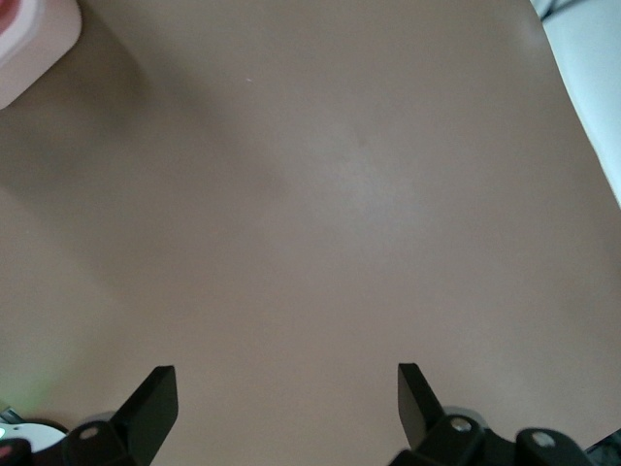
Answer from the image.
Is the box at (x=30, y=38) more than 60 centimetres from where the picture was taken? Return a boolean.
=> False
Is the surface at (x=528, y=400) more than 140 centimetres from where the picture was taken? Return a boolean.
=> False
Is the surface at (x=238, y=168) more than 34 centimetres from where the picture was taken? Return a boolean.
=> True
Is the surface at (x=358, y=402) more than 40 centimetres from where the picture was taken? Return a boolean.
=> True
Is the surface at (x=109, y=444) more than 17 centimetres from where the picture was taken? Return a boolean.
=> False
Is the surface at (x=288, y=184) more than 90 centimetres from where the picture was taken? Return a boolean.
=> False
